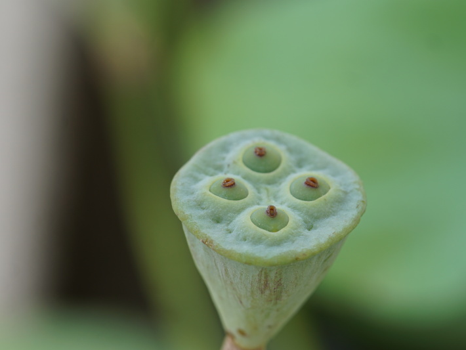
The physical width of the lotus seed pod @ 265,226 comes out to 0.041 metres.
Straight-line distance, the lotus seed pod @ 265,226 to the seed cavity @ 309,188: 0.017 metres.
